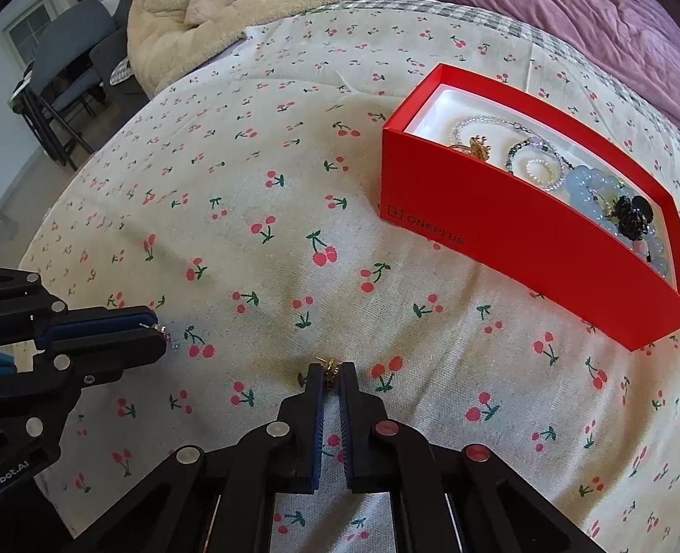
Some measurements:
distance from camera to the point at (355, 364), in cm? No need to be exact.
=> about 12 cm
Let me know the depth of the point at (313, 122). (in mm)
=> about 183 mm
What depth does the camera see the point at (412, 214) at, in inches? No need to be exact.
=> about 5 in
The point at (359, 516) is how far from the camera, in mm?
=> about 86 mm
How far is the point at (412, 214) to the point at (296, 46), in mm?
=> about 313 mm
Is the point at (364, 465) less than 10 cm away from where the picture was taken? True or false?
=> true
